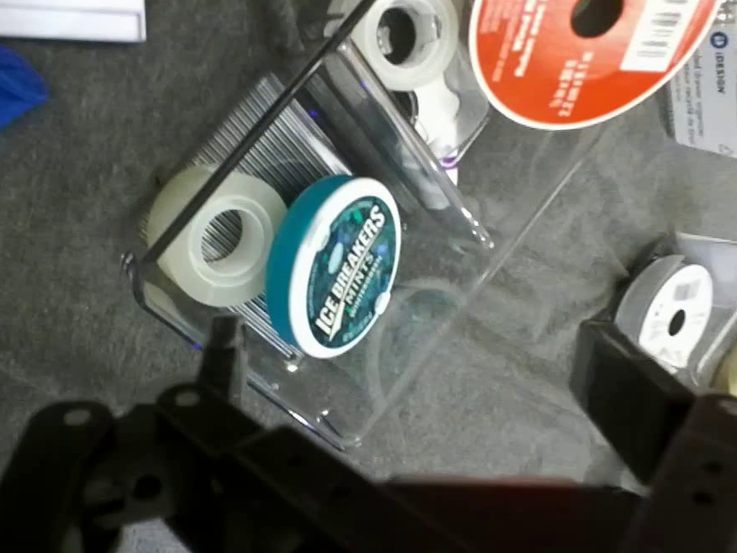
The surface at (644, 381) — depth? Give it in inches. Round it. 5
Is the distance from the camera to the surface at (78, 50) smaller than the distance from the camera to the surface at (650, 418)? No
what's the real distance the surface at (650, 418) to the surface at (228, 267)
Give it in inches. Round it. 7
